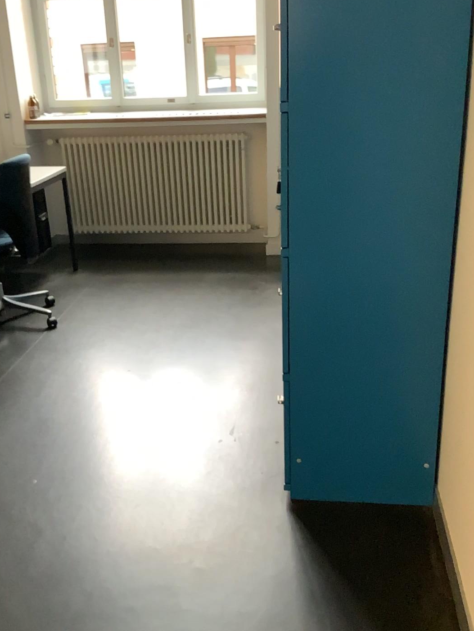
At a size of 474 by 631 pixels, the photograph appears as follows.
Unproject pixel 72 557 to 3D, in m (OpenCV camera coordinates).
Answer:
(-0.51, 0.75, 2.23)

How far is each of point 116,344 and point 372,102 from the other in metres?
2.22

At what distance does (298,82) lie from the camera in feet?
6.52

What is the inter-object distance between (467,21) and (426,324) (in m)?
0.86

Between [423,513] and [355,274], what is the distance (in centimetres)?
86

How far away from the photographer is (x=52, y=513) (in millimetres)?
2453

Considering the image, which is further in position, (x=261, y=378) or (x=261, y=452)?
(x=261, y=378)

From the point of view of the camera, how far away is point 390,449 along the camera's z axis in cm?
239

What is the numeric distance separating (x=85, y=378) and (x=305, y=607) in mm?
1782

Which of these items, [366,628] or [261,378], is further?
[261,378]

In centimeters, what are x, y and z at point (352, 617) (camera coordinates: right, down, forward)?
(32, 83, 197)

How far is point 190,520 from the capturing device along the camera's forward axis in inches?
94.6

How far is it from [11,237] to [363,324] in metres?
3.06

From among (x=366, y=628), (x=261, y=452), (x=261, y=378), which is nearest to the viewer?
(x=366, y=628)

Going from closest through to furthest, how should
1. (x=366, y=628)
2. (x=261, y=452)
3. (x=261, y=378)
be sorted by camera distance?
(x=366, y=628) → (x=261, y=452) → (x=261, y=378)

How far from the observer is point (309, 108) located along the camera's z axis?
2.01 m

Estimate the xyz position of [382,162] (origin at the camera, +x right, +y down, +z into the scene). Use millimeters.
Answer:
(413, -432, 2047)

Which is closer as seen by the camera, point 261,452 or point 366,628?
point 366,628

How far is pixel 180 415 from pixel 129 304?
146 cm

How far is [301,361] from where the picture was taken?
2.29 m

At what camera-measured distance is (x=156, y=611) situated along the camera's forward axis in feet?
6.61

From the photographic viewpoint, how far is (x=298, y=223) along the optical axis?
213 centimetres

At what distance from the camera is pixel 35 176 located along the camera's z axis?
4.55 meters
